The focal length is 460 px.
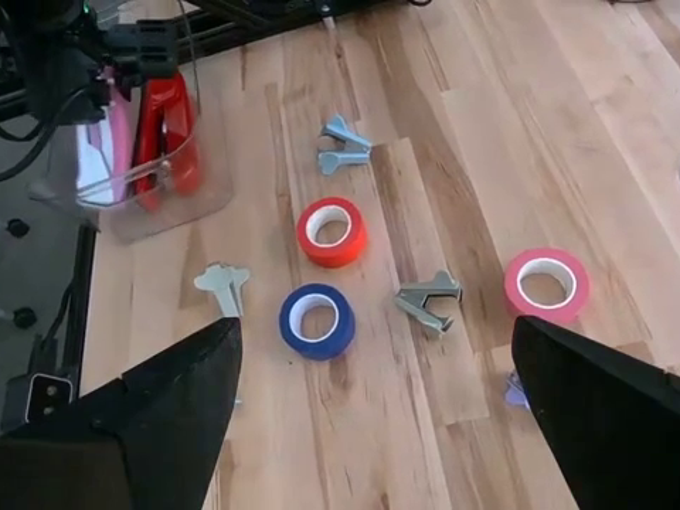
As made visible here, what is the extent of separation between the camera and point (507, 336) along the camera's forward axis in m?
0.371

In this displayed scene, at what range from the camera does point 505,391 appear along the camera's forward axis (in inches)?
13.91

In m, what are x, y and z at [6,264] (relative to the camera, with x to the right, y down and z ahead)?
(-1.173, 0.033, 1.595)

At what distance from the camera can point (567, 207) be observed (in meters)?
0.408

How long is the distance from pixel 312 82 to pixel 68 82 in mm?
265

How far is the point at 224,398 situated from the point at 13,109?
29.17 inches

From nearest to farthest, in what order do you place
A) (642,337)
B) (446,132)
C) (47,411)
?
(642,337) → (47,411) → (446,132)

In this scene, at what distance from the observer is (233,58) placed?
1.968ft

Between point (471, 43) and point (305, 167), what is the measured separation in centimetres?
24.1

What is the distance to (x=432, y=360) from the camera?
37.5cm

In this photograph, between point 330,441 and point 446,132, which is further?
point 446,132

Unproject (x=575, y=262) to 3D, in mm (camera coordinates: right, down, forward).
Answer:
(187, 6, 361)

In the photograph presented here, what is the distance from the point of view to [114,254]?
0.494 meters

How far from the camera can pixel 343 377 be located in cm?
38.4

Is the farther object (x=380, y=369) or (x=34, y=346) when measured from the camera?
(x=34, y=346)

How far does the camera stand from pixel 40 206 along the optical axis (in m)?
1.691

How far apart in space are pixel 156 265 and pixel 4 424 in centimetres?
18.5

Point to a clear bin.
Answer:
[163,199]
